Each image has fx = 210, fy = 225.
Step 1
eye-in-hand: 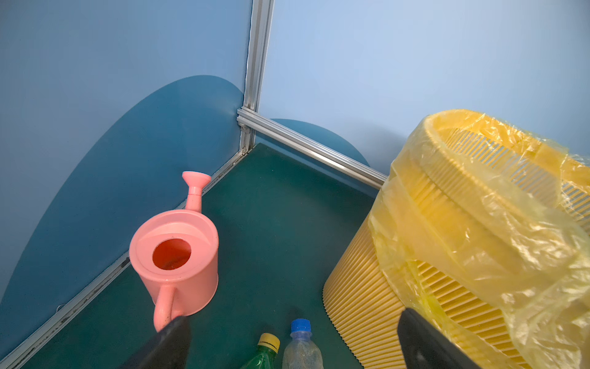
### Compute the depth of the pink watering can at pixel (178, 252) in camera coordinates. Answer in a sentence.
The picture puts the pink watering can at pixel (178, 252) at a depth of 25.9 cm.

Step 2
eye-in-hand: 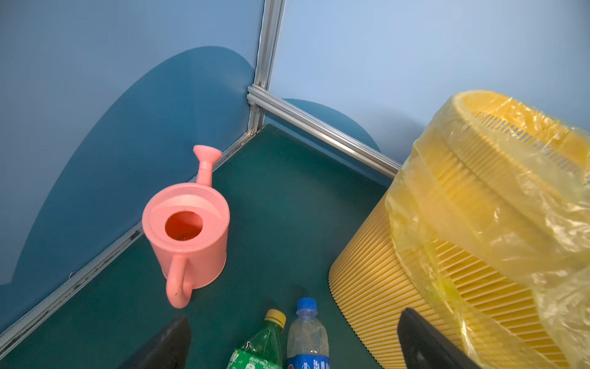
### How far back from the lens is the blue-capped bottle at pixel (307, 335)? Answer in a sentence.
Along the camera's viewing axis, the blue-capped bottle at pixel (307, 335) is 27.2 cm out.

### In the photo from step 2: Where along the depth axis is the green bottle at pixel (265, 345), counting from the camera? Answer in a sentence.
The green bottle at pixel (265, 345) appears at a camera distance of 26.5 cm.

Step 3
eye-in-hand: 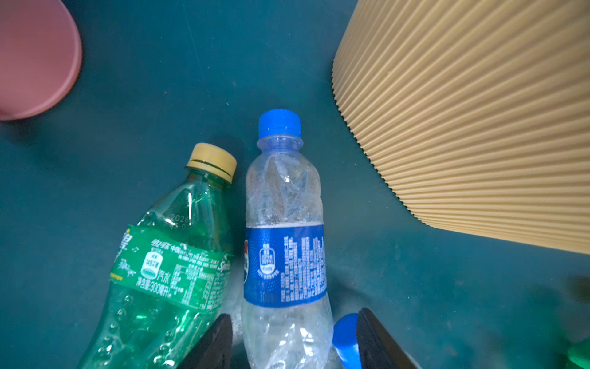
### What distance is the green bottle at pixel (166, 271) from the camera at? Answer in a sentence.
The estimated depth of the green bottle at pixel (166, 271) from the camera is 11.5 cm.

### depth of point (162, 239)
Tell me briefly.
Point (162, 239) has a depth from the camera of 12.0 cm.

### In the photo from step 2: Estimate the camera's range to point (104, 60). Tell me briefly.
Point (104, 60) lies at roughly 22.2 cm from the camera.

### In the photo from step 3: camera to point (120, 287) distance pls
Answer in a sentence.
The estimated depth of point (120, 287) from the camera is 11.7 cm.

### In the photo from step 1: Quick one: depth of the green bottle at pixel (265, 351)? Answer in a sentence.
The green bottle at pixel (265, 351) sits 27.8 cm from the camera.

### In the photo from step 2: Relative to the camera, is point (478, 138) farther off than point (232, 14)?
No

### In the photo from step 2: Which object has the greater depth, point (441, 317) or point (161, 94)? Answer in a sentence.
Comparing how far point (441, 317) and point (161, 94) are from the camera, the farther is point (161, 94).

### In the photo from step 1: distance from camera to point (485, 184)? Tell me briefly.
The depth at point (485, 184) is 13.2 cm.

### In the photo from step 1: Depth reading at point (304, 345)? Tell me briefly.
From the lens, point (304, 345) is about 28.9 cm away.

